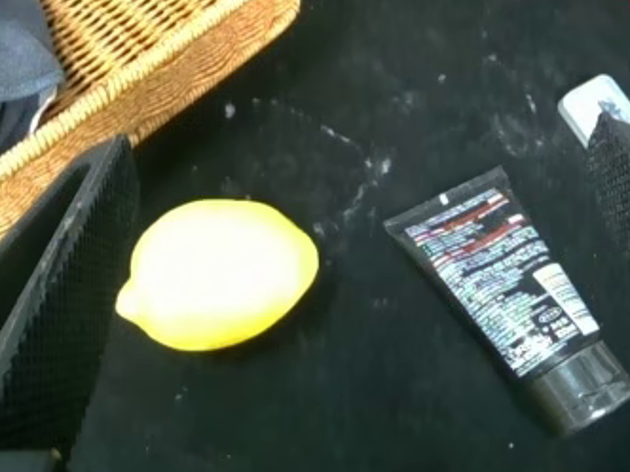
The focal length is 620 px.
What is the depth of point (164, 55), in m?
0.270
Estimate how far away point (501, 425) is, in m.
0.301
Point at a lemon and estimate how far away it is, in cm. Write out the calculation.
Pixel: (219, 272)
Edge pixels: (163, 343), (267, 205)
Apparent size = √((267 - 163)² + (343 - 205)²) = 173 px
Actual size ≈ 7.3 cm
Distance = focal length × actual size / apparent size = 620 × 7.3 / 173 = 26.2 cm
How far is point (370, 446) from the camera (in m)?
0.290
